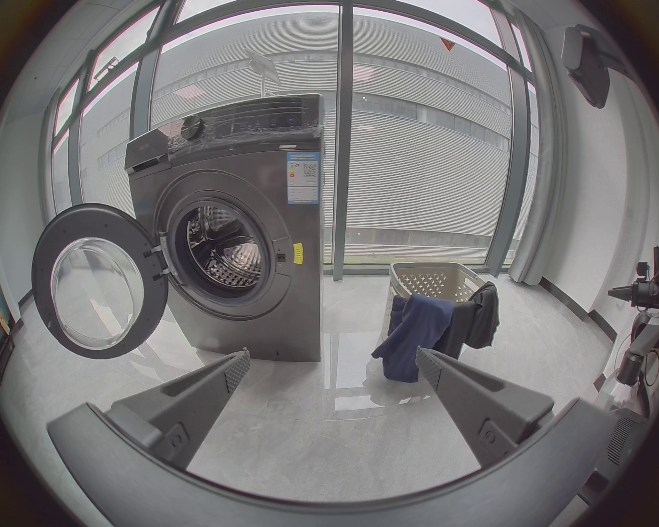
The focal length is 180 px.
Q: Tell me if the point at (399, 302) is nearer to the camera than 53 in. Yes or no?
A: yes
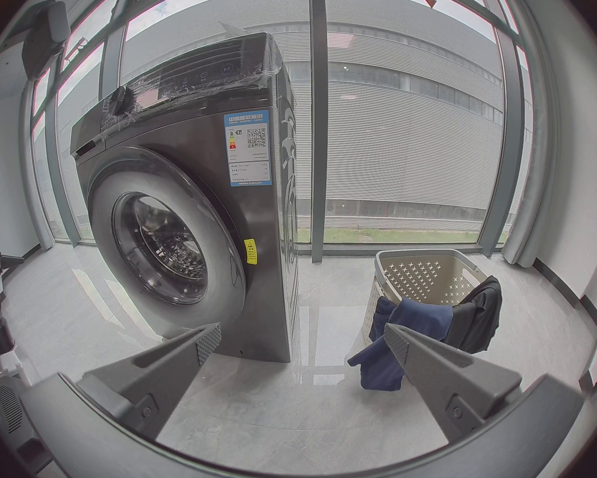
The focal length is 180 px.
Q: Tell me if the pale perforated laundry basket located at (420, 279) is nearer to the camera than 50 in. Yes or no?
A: yes
